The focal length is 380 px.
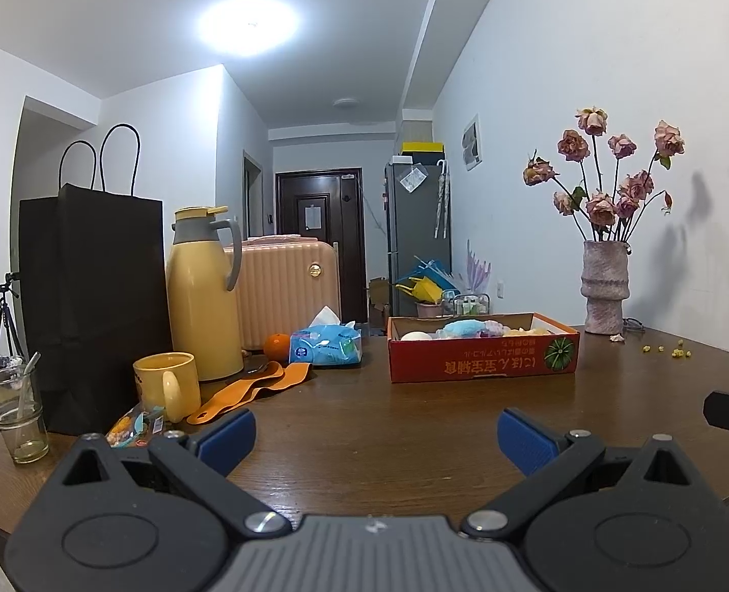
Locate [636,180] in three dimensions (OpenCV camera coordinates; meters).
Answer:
(0.620, -0.276, 0.681)

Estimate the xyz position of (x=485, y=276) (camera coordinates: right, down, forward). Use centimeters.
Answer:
(80.6, -13.5, 245.5)

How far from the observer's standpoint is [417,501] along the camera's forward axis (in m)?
0.284

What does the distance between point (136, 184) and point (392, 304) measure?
2.607m

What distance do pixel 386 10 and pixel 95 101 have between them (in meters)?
2.780

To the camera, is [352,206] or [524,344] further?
[352,206]

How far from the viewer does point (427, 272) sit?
305.5cm

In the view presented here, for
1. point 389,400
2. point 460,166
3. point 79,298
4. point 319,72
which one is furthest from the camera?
point 319,72

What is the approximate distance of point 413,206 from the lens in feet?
10.954

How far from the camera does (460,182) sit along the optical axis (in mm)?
2900

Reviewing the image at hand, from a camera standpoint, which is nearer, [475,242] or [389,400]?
[389,400]

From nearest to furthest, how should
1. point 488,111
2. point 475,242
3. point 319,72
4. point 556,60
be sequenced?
point 556,60
point 488,111
point 475,242
point 319,72

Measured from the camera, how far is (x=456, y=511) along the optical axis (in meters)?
0.264

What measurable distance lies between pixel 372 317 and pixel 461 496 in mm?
4619

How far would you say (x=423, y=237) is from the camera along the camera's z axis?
3.368m

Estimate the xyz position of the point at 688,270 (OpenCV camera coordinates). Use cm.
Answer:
(82.4, -8.2, 70.9)

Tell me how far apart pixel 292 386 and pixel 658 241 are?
1011 mm

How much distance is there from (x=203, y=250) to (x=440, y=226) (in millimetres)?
2953

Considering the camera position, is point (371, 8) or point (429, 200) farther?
point (429, 200)

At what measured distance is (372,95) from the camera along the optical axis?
148.22 inches

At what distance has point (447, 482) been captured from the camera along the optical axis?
310 mm

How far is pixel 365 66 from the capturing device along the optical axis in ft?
10.085

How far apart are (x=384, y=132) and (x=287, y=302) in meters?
4.512
